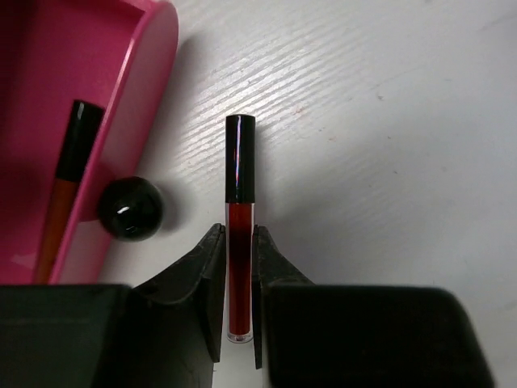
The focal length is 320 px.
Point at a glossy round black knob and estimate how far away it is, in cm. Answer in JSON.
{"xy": [130, 209], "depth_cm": 13.2}
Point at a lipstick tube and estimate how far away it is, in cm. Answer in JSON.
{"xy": [239, 125], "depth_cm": 13.3}
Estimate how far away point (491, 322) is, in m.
0.164
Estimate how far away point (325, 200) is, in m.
0.164
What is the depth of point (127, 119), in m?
0.132
